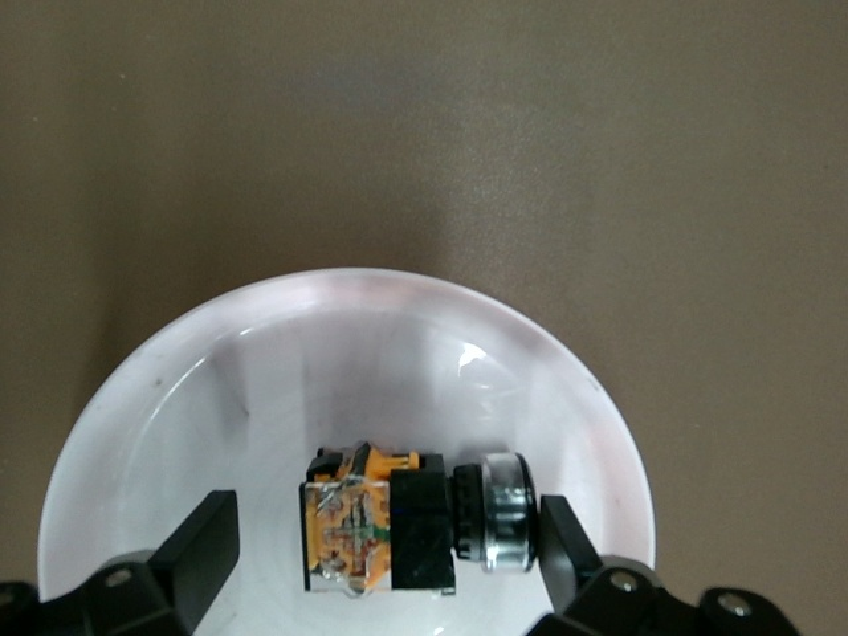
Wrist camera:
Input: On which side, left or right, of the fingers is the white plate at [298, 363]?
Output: left
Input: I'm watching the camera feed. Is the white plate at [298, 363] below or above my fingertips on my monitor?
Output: above
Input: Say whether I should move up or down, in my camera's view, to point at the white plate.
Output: up
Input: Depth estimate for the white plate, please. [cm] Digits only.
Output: 16.0
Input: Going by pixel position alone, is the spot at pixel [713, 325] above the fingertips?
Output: yes
